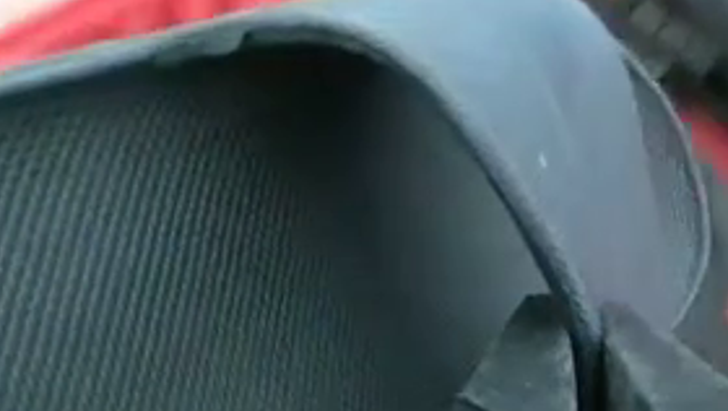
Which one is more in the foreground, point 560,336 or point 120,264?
Between point 560,336 and point 120,264, the one more in the foreground is point 560,336.
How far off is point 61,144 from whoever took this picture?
The camera is separated from point 61,144 by 147 millimetres.
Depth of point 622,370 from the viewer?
The range from the camera to point 622,370 is 83 millimetres.
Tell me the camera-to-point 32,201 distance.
The depth of point 32,201 is 147 millimetres.
